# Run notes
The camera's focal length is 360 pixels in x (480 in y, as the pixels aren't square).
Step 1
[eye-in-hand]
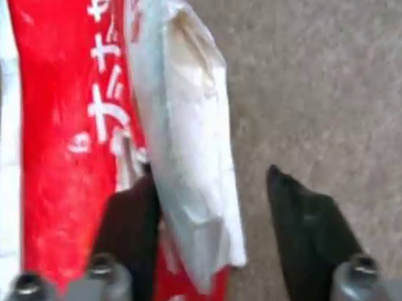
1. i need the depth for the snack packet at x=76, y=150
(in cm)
~15.0 centimeters
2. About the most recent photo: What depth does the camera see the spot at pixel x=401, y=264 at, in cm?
~15.3 centimeters
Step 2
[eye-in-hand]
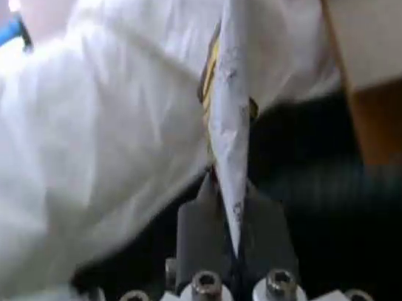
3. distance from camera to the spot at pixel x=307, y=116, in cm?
~75.4 centimeters
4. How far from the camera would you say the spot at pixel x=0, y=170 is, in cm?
~41.2 centimeters
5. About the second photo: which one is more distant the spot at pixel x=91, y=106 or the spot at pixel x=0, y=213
The spot at pixel x=91, y=106
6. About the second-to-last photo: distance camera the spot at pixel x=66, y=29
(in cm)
~16.2 centimeters
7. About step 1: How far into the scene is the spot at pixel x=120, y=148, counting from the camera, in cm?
~15.0 centimeters
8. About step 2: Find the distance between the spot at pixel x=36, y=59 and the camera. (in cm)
~47.0 centimeters
